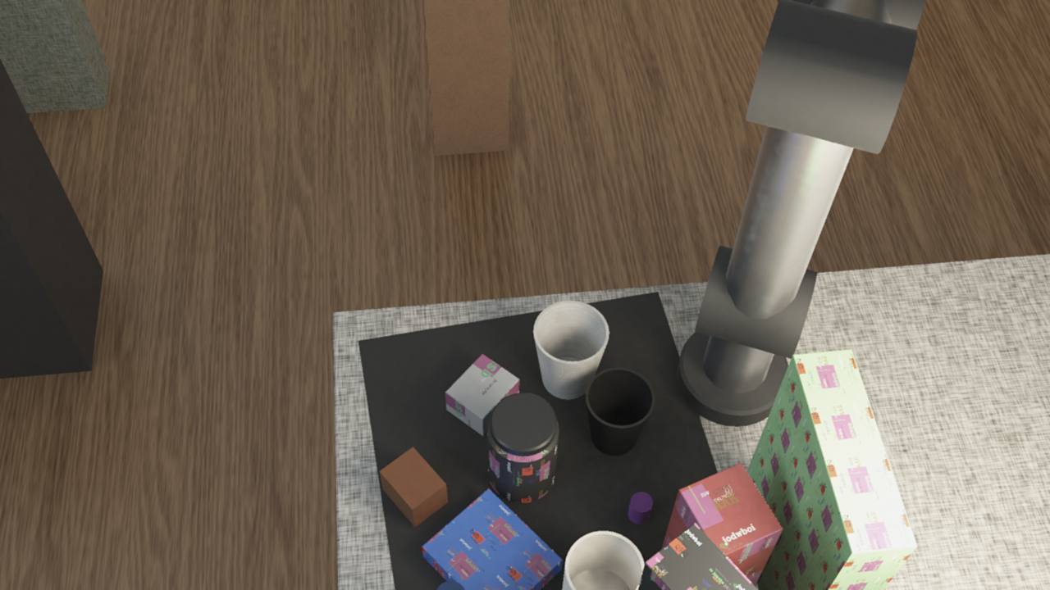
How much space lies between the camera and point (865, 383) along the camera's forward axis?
1.39 metres

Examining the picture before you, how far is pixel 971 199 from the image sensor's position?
104.04 inches

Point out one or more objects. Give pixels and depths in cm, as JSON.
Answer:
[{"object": "cup", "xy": [569, 342], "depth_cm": 137.9}, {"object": "box", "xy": [828, 483], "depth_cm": 98.1}]

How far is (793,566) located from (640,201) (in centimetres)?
159.1

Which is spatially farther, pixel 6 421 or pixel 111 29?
pixel 111 29

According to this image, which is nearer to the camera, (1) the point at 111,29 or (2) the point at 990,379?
(2) the point at 990,379

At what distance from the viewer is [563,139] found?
2.73 meters

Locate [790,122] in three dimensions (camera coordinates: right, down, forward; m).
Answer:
(0.207, -0.134, 0.901)

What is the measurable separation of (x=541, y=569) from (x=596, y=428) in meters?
0.17

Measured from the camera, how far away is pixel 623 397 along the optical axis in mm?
1325

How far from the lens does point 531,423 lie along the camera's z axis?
120.8 centimetres

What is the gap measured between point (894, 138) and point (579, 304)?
66.25 inches

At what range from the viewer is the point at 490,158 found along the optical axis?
2.69 m

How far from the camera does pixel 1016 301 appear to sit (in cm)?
146.1

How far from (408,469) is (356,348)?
0.21 meters

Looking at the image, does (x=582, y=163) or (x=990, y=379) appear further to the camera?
(x=582, y=163)

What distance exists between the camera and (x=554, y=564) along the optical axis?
4.012ft

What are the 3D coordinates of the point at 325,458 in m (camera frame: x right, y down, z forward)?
(-0.388, 0.318, 2.246)
